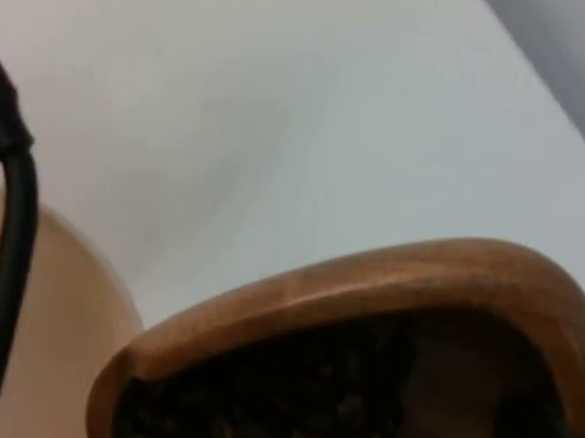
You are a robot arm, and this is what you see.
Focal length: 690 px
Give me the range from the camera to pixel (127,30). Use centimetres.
Looks like 39.9 centimetres.
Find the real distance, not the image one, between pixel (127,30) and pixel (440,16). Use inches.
I'd say 9.0 inches.
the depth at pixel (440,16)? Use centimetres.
It's about 50.7 centimetres away.
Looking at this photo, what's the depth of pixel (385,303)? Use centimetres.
Its depth is about 11.0 centimetres.
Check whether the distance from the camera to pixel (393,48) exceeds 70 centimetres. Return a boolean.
False
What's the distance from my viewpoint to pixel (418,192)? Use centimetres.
It's roughly 47.6 centimetres from the lens.
